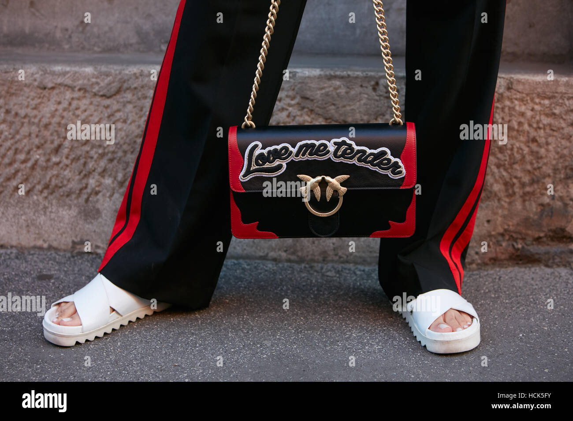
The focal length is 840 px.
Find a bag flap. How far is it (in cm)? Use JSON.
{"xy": [323, 155], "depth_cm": 121.5}
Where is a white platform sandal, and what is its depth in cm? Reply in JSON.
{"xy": [97, 312], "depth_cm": 126.9}
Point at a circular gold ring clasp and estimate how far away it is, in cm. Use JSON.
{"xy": [326, 213], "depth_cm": 122.8}
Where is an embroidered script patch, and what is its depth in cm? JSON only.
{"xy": [317, 151], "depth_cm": 121.5}
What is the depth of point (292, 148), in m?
1.214
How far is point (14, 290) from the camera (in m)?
1.458
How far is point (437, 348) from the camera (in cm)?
124.0
